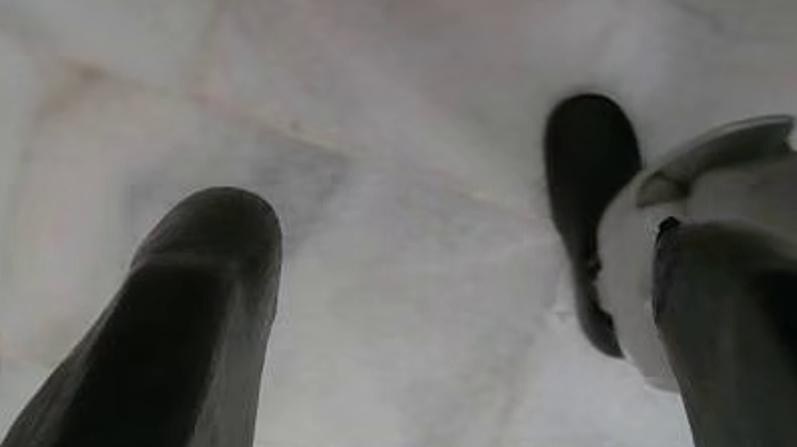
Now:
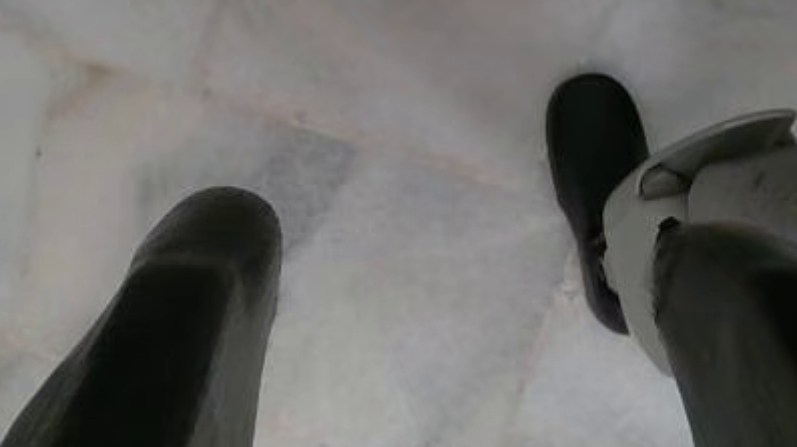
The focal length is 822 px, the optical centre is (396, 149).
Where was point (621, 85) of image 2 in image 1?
[618, 105]
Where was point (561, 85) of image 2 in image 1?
[558, 103]
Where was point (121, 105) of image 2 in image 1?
[112, 109]
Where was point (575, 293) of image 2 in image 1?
[567, 314]
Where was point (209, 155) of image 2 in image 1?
[201, 162]
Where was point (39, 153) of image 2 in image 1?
[26, 155]
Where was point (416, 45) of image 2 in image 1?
[414, 58]
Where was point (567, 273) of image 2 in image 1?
[559, 294]
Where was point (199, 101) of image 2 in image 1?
[192, 107]
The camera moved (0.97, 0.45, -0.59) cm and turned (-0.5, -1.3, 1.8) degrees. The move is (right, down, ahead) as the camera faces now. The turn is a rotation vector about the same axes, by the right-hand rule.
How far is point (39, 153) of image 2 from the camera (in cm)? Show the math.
Same point in image 1: (26, 155)
Lens distortion: small
Without the rotation = (26, 155) rotated by (0.5, 1.3, -1.8) degrees = (48, 159)
Disparity in x = 48 - 39 = 9 px, too small to triangulate
Estimated depth: about 67.9 cm
